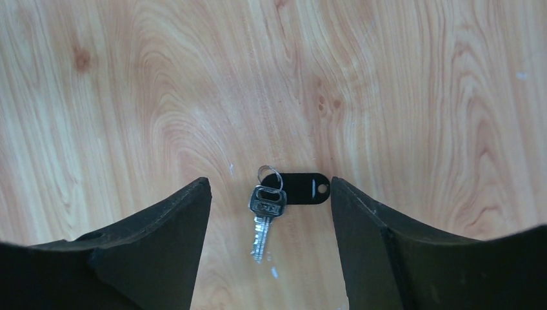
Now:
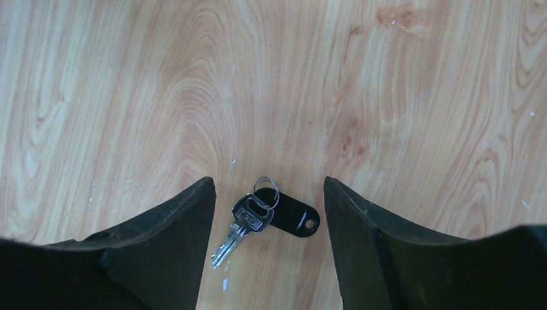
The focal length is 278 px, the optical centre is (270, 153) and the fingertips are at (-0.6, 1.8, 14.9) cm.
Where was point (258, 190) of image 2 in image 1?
[264, 180]
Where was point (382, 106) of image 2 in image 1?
[337, 55]
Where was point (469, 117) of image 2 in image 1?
[424, 24]
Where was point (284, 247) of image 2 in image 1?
[310, 219]
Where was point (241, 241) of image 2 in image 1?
[270, 230]
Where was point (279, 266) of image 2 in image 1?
[314, 237]
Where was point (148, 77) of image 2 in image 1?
[130, 130]
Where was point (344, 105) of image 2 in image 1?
[302, 71]
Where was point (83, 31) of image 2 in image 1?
[65, 120]
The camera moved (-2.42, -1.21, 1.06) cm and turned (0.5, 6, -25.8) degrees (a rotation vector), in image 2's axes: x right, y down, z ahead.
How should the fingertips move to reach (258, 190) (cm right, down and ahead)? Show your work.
Match in image 1: (264, 180)
Lens distortion: small
Without the rotation = (264, 180) rotated by (-0.5, -6, 25.8) degrees = (224, 171)
Disparity in x = 224 − 258 = -34 px
Pixels from centre = 224 − 270 = -46 px
Depth = (focal length × move right − pixels from centre × move ahead) / disparity = (278 × (-2.42) − (-46) × 1.06) / (-34) = (-672.76 − (-48.76)) / (-34) = -624 / (-34) = 18.4 cm
Right of the camera = (x − centre x) × depth / focal length = (258 − 270) × 18.4 / 278 = -0.8 cm
Down from the camera = (y − centre y) × depth / focal length = (190 − 153) × 18.4 / 278 = 2.4 cm
Offset = (right, down, depth) − fingertips = (-0.8, 2.4, 18.4) − (-0.6, 1.8, 14.9) = (-0.2, 0.6, 3.5) cm
Between the fingers? no
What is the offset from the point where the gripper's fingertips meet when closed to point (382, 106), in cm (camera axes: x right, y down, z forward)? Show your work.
Match in image 1: (337, 55)
Lens distortion: small
Without the rotation = (337, 55) rotated by (-0.5, -6, 25.8) degrees = (342, 92)
Disparity in x = 342 − 382 = -40 px
Pixels from centre = 342 − 270 = 72 px
Depth = (focal length × move right − pixels from centre × move ahead) / disparity = (278 × (-2.42) − 72 × 1.06) / (-40) = (-672.76 − 76.32) / (-40) = -749.08 / (-40) = 18.7 cm
Right of the camera = (x − centre x) × depth / focal length = (382 − 270) × 18.7 / 278 = 7.5 cm
Down from the camera = (y − centre y) × depth / focal length = (106 − 153) × 18.7 / 278 = -3.2 cm
Offset = (right, down, depth) − fingertips = (7.5, -3.2, 18.7) − (-0.6, 1.8, 14.9) = (8.1, -5.0, 3.8) cm
Between the fingers? no
